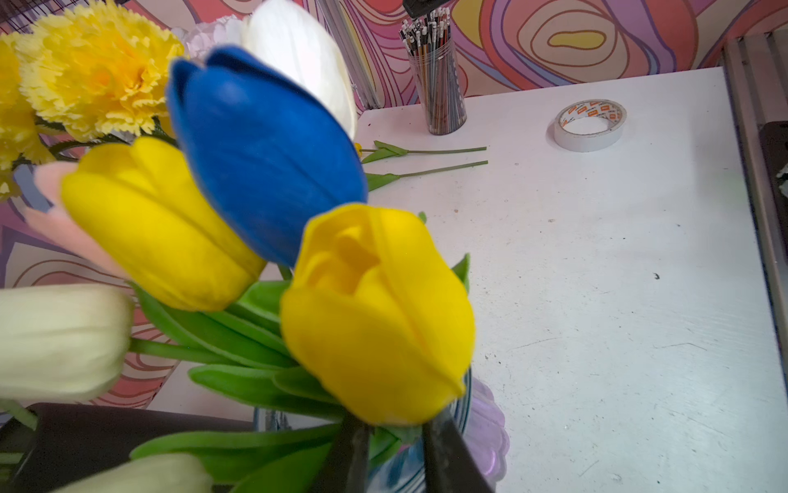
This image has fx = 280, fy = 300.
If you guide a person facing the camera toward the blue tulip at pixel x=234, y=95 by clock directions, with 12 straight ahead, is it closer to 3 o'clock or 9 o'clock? 3 o'clock
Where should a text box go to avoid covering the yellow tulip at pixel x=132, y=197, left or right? right
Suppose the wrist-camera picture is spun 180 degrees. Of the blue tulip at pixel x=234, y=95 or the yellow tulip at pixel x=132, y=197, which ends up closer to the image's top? the yellow tulip
